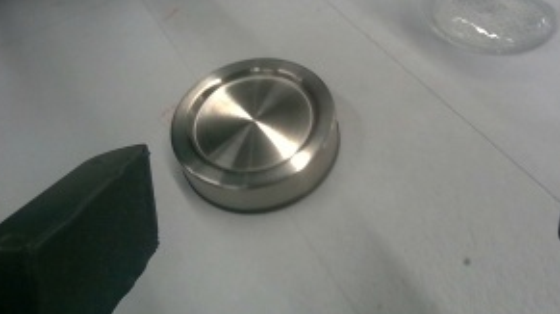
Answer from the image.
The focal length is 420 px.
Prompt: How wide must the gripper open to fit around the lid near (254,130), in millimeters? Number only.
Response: 69

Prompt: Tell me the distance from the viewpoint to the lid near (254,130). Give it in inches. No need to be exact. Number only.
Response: 7

